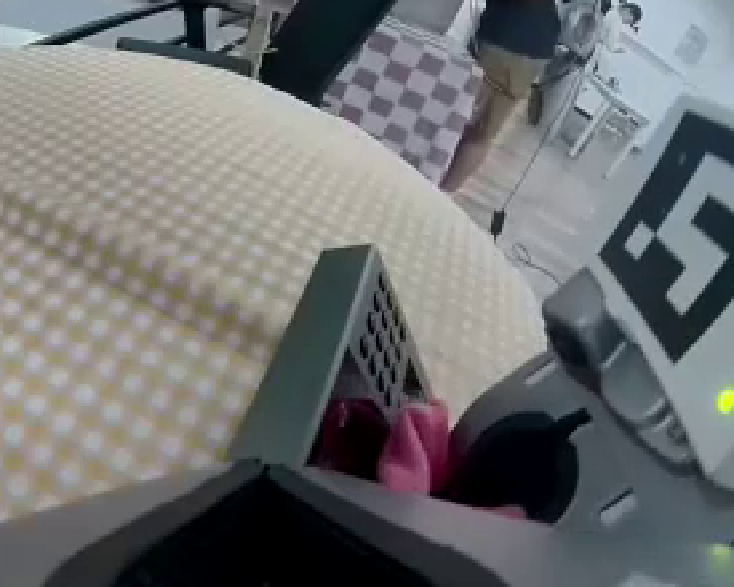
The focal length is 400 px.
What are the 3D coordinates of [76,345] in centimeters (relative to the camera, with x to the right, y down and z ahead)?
(-21.2, 4.3, 24.4)

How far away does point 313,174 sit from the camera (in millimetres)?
510

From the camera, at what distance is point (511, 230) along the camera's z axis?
3.00 metres

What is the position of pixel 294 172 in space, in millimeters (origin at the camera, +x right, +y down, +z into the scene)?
(-89, -157, 495)

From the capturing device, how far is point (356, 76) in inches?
63.16

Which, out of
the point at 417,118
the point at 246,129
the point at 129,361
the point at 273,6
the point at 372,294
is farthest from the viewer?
the point at 417,118

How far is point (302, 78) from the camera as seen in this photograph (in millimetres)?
1073

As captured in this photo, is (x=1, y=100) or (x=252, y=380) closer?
(x=252, y=380)

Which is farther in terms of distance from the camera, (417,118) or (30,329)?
(417,118)

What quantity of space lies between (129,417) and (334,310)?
169 millimetres

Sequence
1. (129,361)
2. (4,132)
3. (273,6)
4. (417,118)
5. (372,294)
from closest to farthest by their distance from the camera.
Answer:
(372,294), (129,361), (4,132), (273,6), (417,118)

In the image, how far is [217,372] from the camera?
11.42 inches

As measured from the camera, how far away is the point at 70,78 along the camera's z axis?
434mm

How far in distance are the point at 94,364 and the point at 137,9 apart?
1752 mm

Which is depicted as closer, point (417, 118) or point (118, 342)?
point (118, 342)

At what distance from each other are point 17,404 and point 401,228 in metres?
0.45

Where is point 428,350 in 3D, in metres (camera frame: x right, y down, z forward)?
(0.061, 0.056, 0.401)

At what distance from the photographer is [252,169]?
0.46m

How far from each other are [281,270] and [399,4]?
2010 mm

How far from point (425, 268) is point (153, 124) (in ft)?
1.29

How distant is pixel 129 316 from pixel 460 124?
1.67m

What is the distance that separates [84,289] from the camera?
0.27m

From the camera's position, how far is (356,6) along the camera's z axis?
2.961 ft
